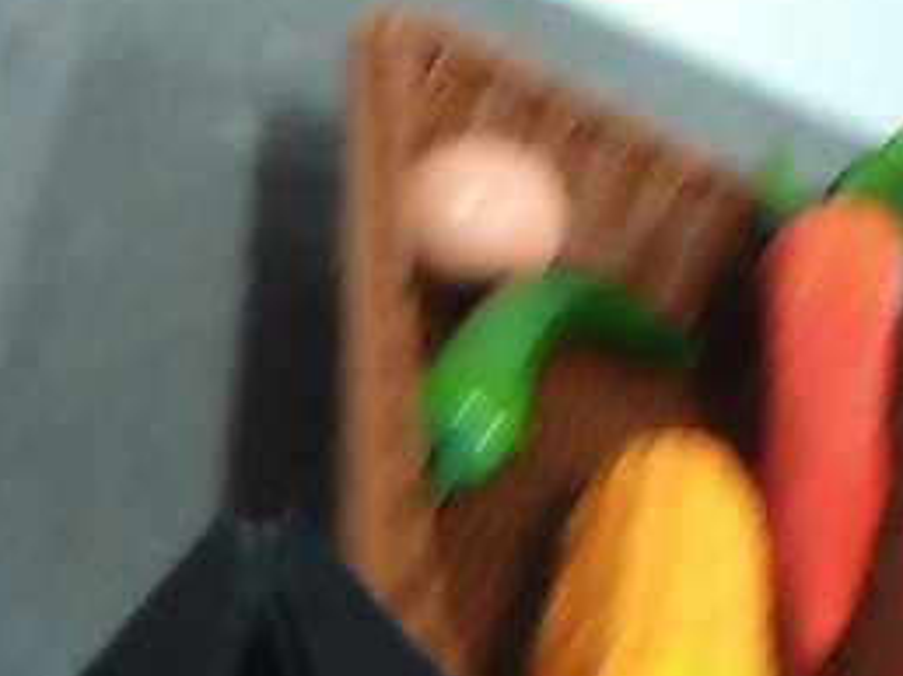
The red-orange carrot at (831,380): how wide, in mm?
34
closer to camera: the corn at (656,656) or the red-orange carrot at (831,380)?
corn
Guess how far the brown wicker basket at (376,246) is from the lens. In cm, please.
35.9
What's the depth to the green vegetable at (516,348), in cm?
40.3
